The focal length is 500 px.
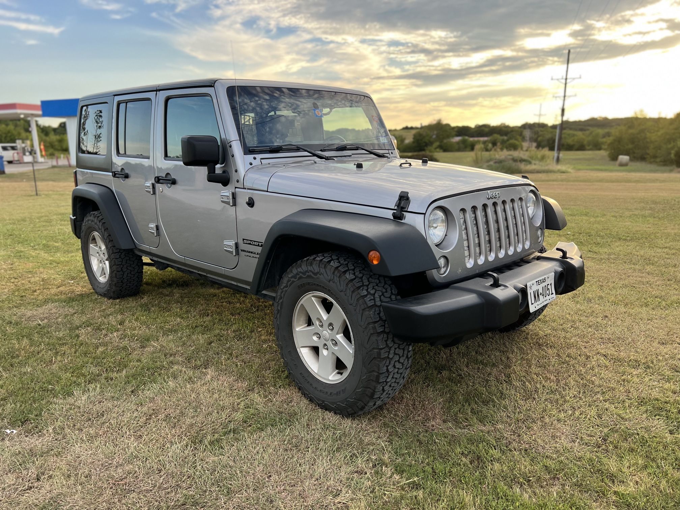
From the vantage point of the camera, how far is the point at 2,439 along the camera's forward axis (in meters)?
2.71

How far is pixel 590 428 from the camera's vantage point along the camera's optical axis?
278 centimetres

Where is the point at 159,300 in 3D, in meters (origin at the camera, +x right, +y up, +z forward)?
(-1.85, -0.46, 5.08)

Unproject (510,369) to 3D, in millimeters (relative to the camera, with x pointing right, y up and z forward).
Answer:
(1203, -808, 3498)

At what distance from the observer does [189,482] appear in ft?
7.75

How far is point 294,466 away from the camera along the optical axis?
2461 millimetres

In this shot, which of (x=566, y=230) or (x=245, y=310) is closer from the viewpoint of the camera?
(x=245, y=310)

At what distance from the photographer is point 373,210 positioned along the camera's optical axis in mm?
2746

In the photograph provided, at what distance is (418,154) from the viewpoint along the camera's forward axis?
28828mm

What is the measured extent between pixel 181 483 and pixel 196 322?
2.20m

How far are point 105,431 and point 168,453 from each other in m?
0.48

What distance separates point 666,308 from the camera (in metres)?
4.67

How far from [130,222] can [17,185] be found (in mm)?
20312

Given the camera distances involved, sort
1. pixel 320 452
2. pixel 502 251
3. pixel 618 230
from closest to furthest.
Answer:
pixel 320 452, pixel 502 251, pixel 618 230

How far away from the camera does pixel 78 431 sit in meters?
2.78

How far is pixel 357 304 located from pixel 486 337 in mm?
1879

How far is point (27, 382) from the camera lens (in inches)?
131

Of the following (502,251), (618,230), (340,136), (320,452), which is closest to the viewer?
(320,452)

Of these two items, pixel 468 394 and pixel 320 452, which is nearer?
pixel 320 452

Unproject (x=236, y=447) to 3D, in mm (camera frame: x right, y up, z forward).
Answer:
(-545, -1011, 2605)

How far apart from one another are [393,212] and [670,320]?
3.21 m

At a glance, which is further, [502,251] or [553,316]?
[553,316]

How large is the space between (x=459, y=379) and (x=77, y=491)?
7.57 feet
